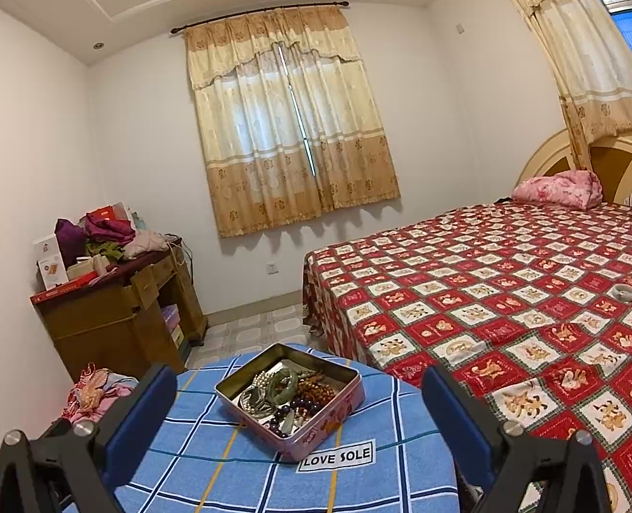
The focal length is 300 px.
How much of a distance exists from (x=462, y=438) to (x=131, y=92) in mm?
2808

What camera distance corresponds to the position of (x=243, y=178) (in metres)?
2.15

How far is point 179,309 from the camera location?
6.309ft

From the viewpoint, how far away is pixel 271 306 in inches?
95.24

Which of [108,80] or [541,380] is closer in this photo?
[541,380]

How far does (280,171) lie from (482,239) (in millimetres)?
1579

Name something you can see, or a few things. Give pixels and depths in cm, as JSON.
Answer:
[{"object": "tin", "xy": [329, 429], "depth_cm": 33.7}, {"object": "jewelry", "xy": [285, 397], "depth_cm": 39.3}]

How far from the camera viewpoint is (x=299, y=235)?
7.774 feet

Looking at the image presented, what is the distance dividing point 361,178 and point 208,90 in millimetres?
1420

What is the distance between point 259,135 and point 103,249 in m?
1.40

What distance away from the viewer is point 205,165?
2.11 meters

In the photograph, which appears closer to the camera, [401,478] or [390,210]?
[401,478]

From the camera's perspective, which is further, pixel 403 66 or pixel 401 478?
pixel 403 66

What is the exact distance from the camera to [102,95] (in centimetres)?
179.6

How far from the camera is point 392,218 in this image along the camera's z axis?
8.079 ft

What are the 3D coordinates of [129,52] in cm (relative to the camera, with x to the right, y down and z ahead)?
(-159.8, -189.4, 178.2)

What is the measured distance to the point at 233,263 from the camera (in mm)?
2310

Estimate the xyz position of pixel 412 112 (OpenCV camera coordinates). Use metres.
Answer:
(0.861, -1.279, 2.295)
